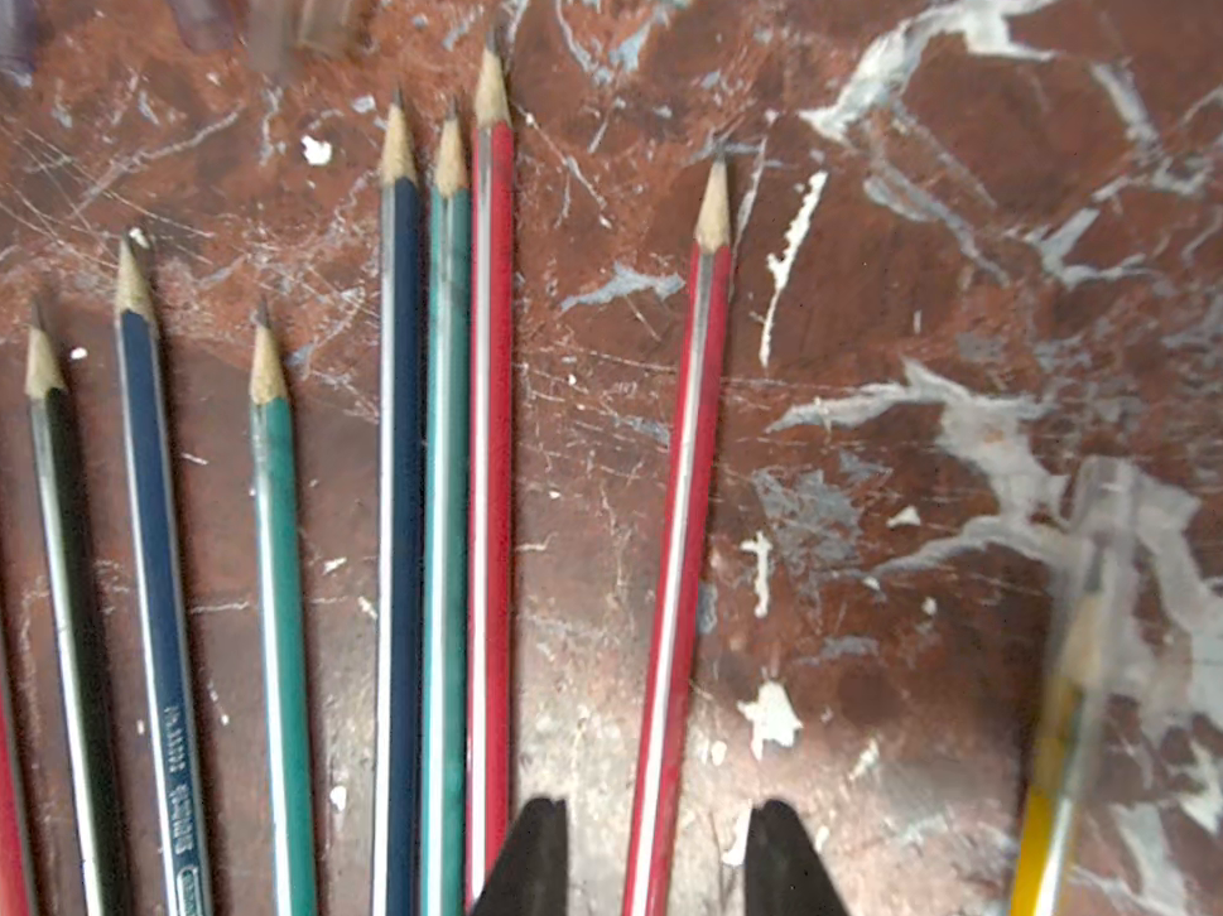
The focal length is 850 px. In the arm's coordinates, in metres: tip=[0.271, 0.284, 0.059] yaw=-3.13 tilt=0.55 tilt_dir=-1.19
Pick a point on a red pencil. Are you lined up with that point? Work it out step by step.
Red pencil: at (692, 505)
Spot straight below the gripper: (723, 686)
Error right in the image ~ -0.005 m
Error up in the image ~ 0.029 m
Image right, in the arm's axes = (cos(yaw), sin(yaw)) = (cos(-3.13), sin(-3.13)) = (-1.000, -0.012)
Image up, in the arm's axes = (-sin(yaw), cos(yaw)) = (0.012, -1.000)
Move = error right * image right + error up * image up = -0.005 * (-1.000, -0.012) + 0.029 * (0.012, -1.000) = (0.005, -0.029) m
New position = tip + move = (0.271, 0.284) + (0.005, -0.029) = (0.276, 0.255) m
Length of the move = sqrt(0.005**2 + (-0.029)**2) = 0.029 m
Lined up (within 0.02 m)? 0.029 >= 0.02, so no
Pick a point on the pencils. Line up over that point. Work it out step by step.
Pencils: at (287, 635)
Spot straight below the gripper: (723, 686)
Error right in the image ~ -0.081 m
Error up in the image ~ 0.005 m
Image right, in the arm's axes = (cos(yaw), sin(yaw)) = (cos(-3.13), sin(-3.13)) = (-1.000, -0.012)
Image up, in the arm's axes = (-sin(yaw), cos(yaw)) = (0.012, -1.000)
Move = error right * image right + error up * image up = -0.081 * (-1.000, -0.012) + 0.005 * (0.012, -1.000) = (0.081, -0.004) m
New position = tip + move = (0.271, 0.284) + (0.081, -0.004) = (0.352, 0.280) m
Length of the move = sqrt(0.081**2 + (-0.004)**2) = 0.081 m
Lined up to begin with (within 0.02 m)? 0.081 >= 0.02, so no
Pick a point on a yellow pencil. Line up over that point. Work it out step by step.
Yellow pencil: at (1038, 845)
Spot straight below the gripper: (723, 686)
Error right in the image ~ 0.050 m
Error up in the image ~ -0.020 m
Image right, in the arm's axes = (cos(yaw), sin(yaw)) = (cos(-3.13), sin(-3.13)) = (-1.000, -0.012)
Image up, in the arm's axes = (-sin(yaw), cos(yaw)) = (0.012, -1.000)
Move = error right * image right + error up * image up = 0.050 * (-1.000, -0.012) + (-0.020) * (0.012, -1.000) = (-0.050, 0.019) m
New position = tip + move = (0.271, 0.284) + (-0.050, 0.019) = (0.221, 0.303) m
Length of the move = sqrt((-0.050)**2 + 0.019**2) = 0.053 m
Lined up to begin with (within 0.02 m)? 0.053 >= 0.02, so no
